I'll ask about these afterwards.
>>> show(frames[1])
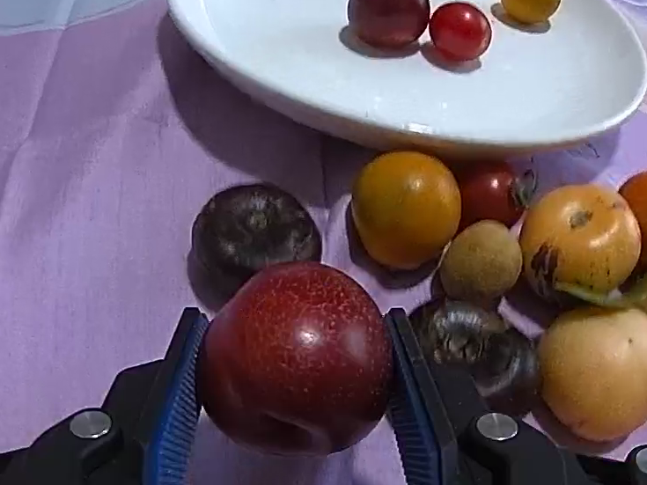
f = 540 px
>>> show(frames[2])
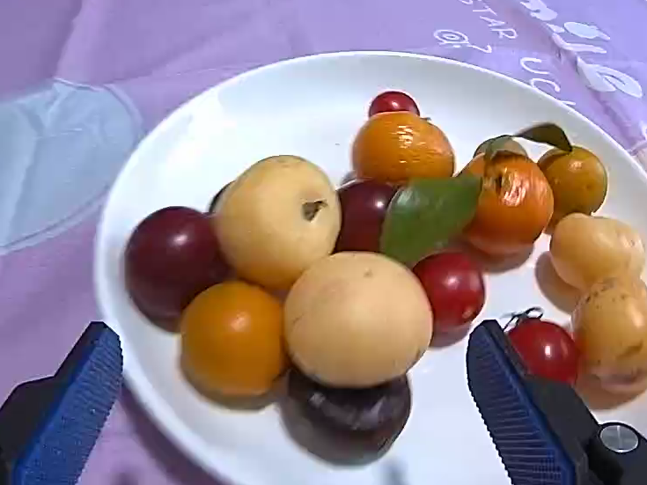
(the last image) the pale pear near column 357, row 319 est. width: 4.5 cm
